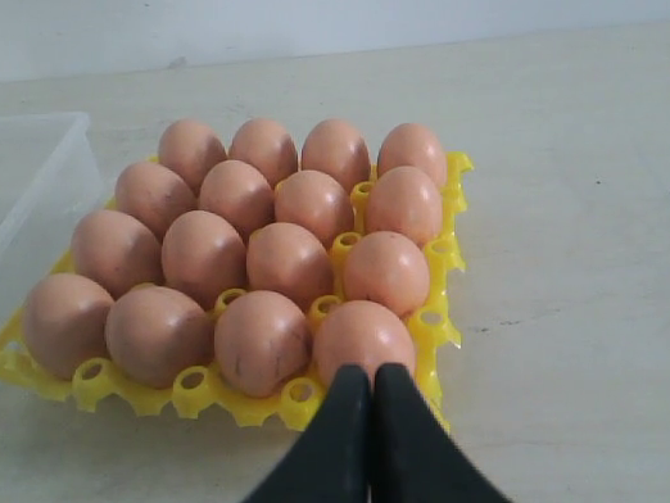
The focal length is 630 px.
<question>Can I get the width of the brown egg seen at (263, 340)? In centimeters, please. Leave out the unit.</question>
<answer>4.3</answer>
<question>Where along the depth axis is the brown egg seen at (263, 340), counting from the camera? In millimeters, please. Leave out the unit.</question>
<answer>268</answer>
